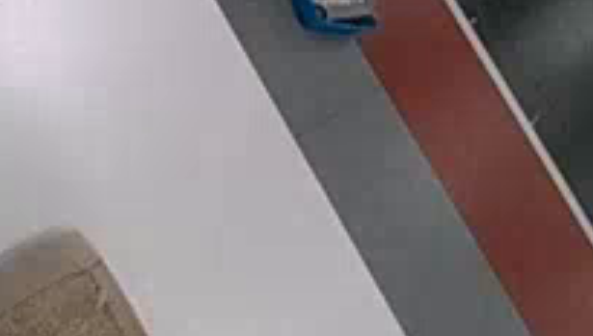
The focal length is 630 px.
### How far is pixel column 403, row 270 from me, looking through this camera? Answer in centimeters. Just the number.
181.2

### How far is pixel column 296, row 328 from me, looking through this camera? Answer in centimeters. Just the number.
33.9

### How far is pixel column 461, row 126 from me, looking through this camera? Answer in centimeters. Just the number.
241.5

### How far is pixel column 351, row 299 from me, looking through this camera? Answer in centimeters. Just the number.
37.5

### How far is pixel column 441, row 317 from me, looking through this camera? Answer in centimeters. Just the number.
185.9

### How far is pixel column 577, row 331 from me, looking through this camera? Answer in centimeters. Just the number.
244.7

